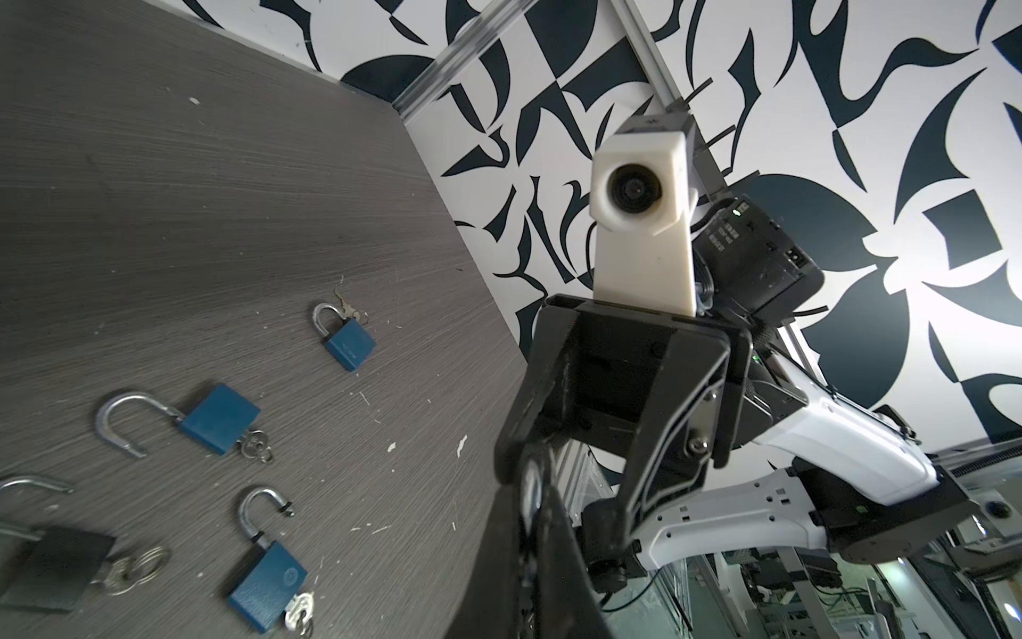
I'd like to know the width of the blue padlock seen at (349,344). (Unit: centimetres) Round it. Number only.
4

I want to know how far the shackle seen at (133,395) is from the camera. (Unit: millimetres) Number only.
232

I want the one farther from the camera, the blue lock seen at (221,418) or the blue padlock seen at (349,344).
blue padlock

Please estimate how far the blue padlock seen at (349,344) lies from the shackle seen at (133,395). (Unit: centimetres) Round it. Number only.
16

